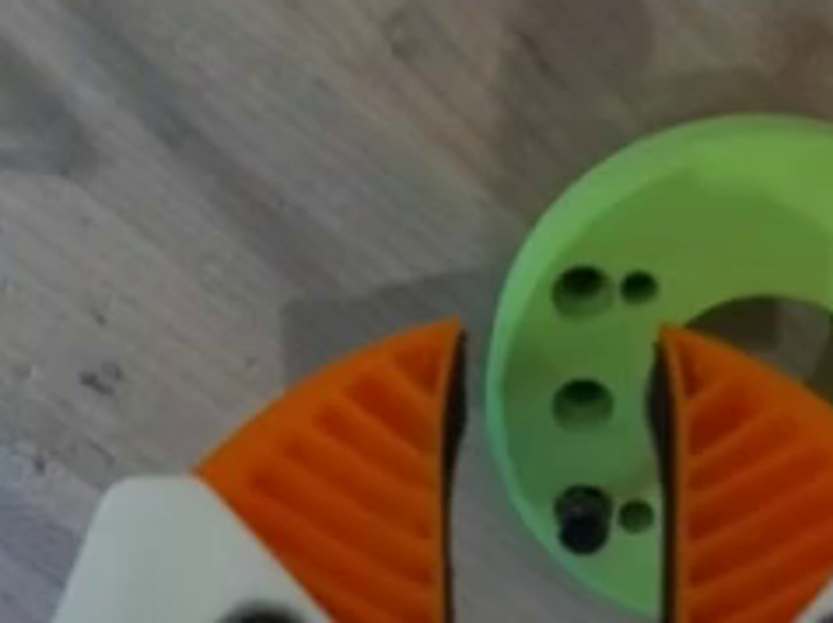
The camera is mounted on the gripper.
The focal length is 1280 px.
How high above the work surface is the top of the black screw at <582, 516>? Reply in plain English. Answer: Its top is 4.8 cm up.
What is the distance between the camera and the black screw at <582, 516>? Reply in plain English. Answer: About 18.0 cm from the camera.
